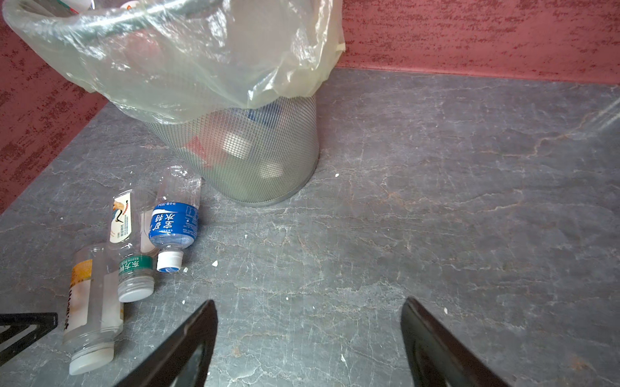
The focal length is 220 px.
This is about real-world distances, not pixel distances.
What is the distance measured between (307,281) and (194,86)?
26.1cm

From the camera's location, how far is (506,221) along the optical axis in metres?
0.312

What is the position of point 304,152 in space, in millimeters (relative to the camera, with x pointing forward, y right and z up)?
(329, -3, 50)

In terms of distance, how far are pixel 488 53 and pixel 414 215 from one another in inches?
14.45

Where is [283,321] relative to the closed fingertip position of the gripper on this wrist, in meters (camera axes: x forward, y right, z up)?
(0.198, -0.030, -0.117)

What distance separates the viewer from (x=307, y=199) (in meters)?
0.372

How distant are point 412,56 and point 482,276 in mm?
428

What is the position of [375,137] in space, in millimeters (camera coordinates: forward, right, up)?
(414, 132, 89)

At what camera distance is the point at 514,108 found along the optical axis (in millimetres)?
400

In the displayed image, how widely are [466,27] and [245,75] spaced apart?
479 millimetres

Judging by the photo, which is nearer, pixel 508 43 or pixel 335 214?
pixel 335 214

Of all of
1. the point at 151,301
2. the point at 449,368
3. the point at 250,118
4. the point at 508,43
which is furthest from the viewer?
the point at 508,43

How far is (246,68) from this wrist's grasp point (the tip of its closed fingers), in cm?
14.3

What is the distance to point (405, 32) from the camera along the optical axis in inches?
17.62

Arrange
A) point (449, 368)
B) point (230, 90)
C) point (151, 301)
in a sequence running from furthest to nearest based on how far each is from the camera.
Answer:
1. point (151, 301)
2. point (230, 90)
3. point (449, 368)

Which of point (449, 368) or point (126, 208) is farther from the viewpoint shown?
point (126, 208)

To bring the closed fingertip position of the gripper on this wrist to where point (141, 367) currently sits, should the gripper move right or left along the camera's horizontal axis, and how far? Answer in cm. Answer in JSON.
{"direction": "left", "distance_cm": 4.5}

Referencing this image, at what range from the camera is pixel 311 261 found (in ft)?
1.063

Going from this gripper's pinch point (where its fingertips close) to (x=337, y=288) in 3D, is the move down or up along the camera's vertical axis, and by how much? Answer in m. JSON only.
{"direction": "down", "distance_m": 0.080}

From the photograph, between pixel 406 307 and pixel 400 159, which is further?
pixel 400 159

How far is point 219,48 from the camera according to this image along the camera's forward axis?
13.5cm

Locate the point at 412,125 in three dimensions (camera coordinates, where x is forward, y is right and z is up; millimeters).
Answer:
(416, 203, 112)

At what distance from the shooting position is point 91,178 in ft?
1.528

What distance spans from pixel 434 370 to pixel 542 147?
45.9 centimetres

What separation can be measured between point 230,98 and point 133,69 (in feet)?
0.195

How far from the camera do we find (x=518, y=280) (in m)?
0.277

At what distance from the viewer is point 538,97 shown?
403 millimetres
